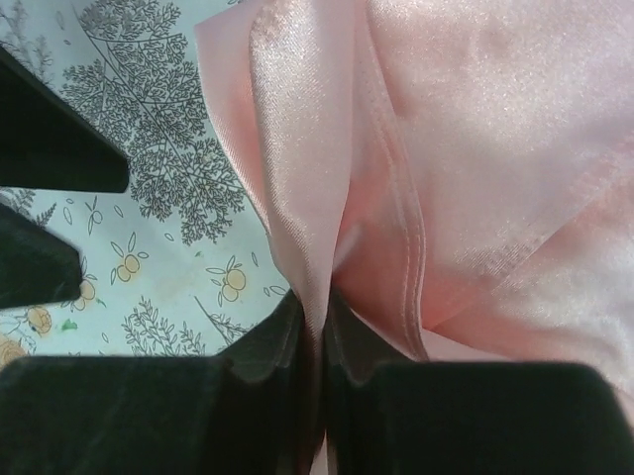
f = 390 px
What's the camera depth reading for pixel (374, 238)?
0.145 metres.

What distance is there between pixel (374, 238) and pixel (10, 156)?
0.123 metres.

How much more distant than pixel (464, 378) is pixel (302, 323)?
0.075 metres.

How far would I have to move to get from pixel (464, 378) to pixel (270, 108) in a straight line?
0.113 metres.

Please report the distance between the lens and pixel (146, 270).
0.197 metres.

Along the viewing direction, how far away is pixel (546, 24)?
0.127 metres.

Pixel (270, 108) is how far from the camera?
0.128 metres.

